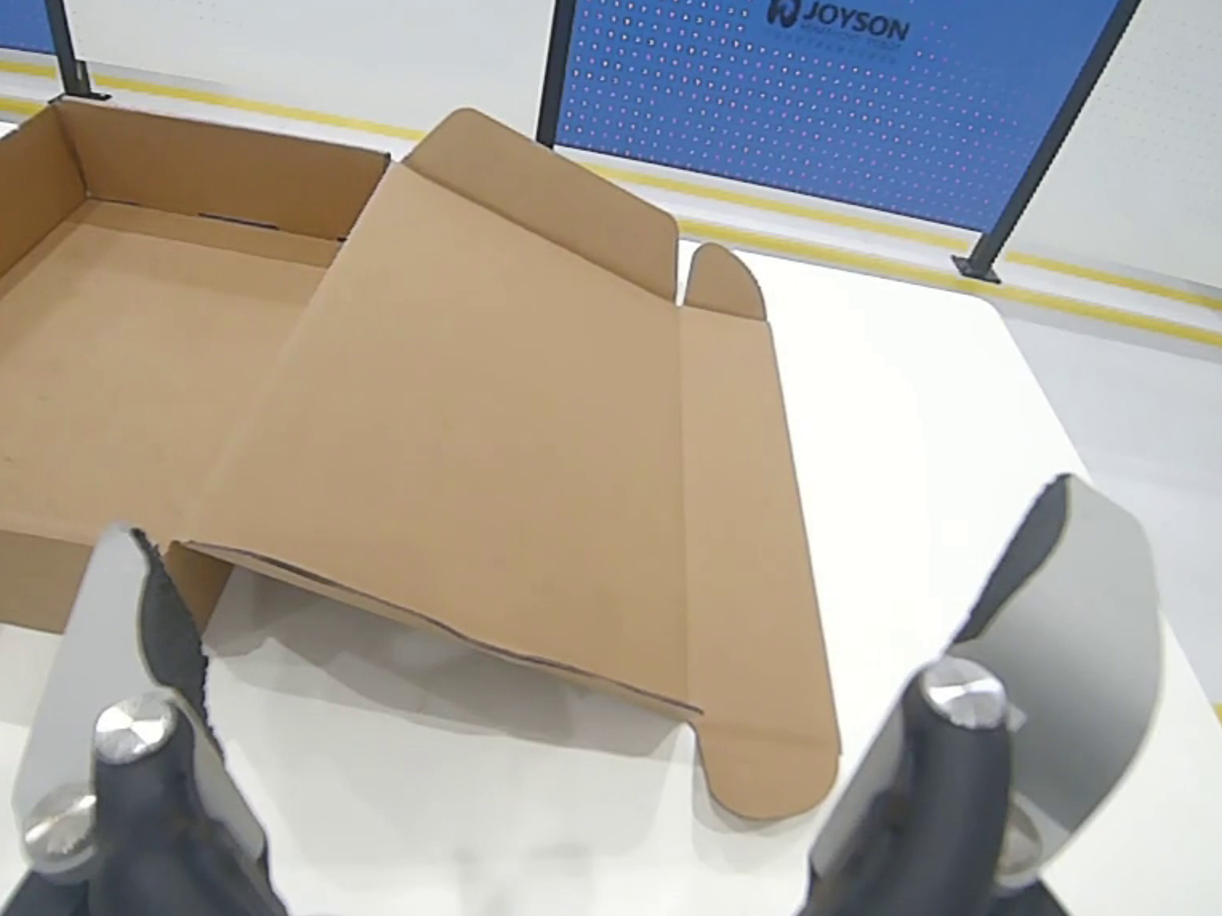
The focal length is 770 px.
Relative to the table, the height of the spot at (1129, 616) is 225 mm.
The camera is 284 mm above the table.
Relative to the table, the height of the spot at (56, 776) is 195 mm.
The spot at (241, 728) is 0 mm above the table.
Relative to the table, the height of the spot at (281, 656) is 0 mm.
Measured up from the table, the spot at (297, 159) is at 50 mm.
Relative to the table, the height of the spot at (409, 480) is 49 mm.
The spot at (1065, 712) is 218 mm above the table.
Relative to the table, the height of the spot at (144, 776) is 202 mm.
